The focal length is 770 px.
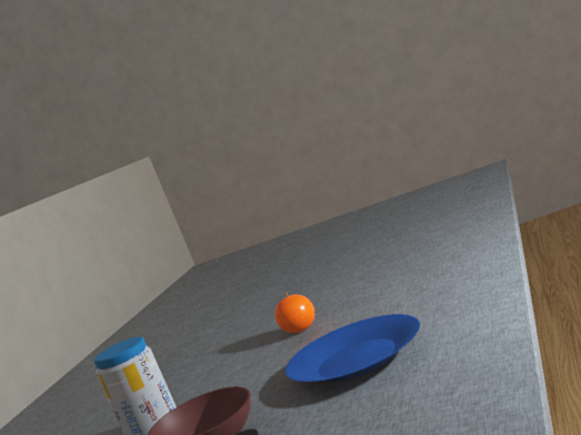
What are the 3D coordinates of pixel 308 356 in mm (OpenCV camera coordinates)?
(27, 215, 1187)

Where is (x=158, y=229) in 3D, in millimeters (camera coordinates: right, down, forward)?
(-419, 38, 2417)

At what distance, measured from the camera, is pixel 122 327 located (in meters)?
2.026

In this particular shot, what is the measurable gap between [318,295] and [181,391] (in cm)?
38.4

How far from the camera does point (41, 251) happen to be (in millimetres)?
1831

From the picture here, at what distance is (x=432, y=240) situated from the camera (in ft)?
5.431

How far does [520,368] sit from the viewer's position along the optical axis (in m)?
0.910

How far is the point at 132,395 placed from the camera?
1.139 meters

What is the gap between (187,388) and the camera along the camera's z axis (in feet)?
4.306

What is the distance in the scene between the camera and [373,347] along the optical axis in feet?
3.770

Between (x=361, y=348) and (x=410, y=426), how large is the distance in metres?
0.295

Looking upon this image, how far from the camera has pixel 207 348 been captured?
1.508 meters

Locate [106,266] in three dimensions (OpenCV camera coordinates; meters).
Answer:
(-0.502, 0.135, 2.070)

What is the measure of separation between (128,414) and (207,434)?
23.2 cm

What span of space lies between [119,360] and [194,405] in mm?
136

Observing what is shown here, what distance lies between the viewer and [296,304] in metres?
1.354
